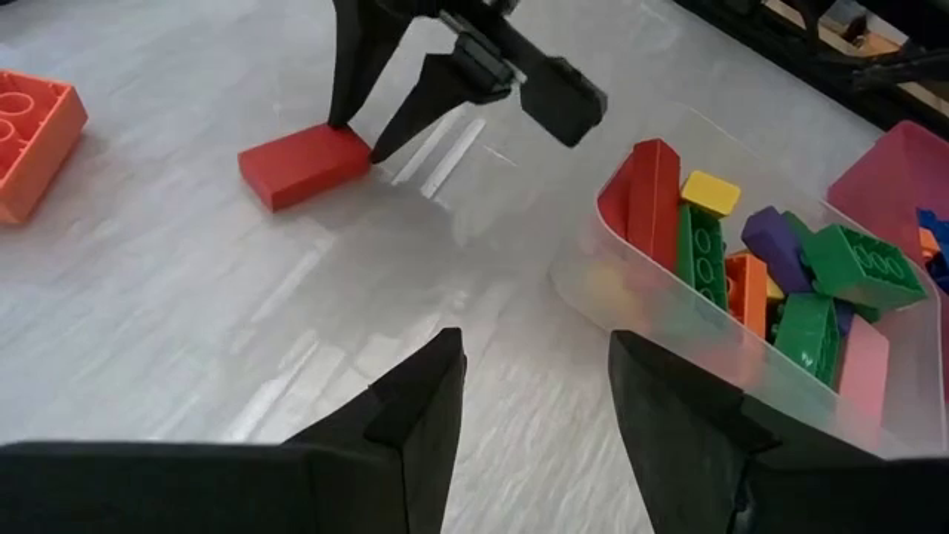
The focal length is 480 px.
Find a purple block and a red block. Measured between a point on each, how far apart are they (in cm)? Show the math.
Purple block: pixel (768, 238), depth ≈ 25.0 cm
Red block: pixel (307, 162), depth ≈ 24.4 cm
Gap across the image ≈ 24.2 cm
Depth gap = 25.0 - 24.4 = 0.6 cm
Distance = √(gap across the image² + depth gap²) = √(24.2² + 0.6²) = 24.2 cm
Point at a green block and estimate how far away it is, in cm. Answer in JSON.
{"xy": [865, 275], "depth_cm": 22.5}
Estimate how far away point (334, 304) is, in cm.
22.8
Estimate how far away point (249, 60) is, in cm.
28.6
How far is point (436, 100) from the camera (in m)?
0.231
